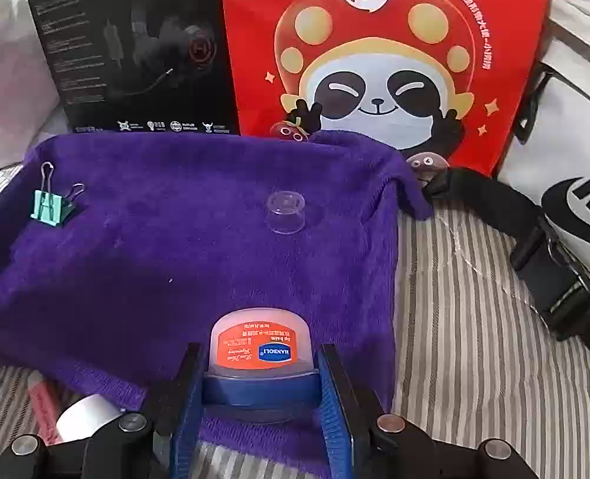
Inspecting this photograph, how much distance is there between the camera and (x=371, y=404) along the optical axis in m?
0.081

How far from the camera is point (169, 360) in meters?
0.191

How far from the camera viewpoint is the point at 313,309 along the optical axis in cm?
21.4

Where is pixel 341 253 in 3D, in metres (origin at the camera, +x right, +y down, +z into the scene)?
(0.031, 0.009, 0.242)

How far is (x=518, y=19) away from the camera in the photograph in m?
0.180

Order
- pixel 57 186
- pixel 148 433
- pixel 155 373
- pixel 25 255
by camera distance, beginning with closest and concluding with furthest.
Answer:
pixel 148 433
pixel 155 373
pixel 25 255
pixel 57 186

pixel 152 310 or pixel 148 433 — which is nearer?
pixel 148 433

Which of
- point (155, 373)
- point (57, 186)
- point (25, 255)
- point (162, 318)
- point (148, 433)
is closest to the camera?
point (148, 433)

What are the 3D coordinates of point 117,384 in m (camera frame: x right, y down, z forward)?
(-0.083, 0.068, 0.147)

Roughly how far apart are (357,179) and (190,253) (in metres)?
0.130

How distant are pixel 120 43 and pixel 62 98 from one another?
0.377 feet

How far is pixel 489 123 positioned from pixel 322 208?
15.2 cm

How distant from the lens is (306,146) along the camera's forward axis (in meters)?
0.268

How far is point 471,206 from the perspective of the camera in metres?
0.272

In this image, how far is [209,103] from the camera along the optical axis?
307mm

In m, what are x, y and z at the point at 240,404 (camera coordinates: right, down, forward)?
(-0.014, 0.045, 0.090)

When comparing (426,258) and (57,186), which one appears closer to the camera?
(426,258)

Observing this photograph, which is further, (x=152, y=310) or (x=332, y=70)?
(x=332, y=70)

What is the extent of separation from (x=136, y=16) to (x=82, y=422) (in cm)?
30.3

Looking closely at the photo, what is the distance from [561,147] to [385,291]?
0.604 ft

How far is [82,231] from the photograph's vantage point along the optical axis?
0.259 meters

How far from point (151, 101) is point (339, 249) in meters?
0.228

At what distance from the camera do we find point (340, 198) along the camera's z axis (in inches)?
10.55
